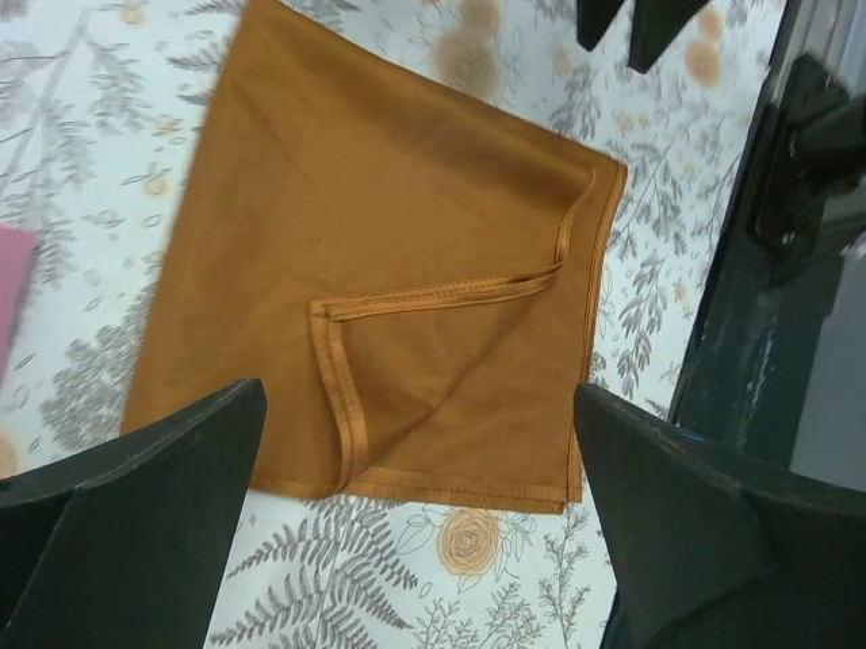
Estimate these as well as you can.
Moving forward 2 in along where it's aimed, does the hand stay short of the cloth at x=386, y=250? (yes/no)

Yes.

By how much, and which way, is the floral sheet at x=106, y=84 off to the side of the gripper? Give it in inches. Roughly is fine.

From here, 6 in left.

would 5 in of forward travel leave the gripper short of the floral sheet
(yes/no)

Yes.

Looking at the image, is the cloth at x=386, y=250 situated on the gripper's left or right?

Left!

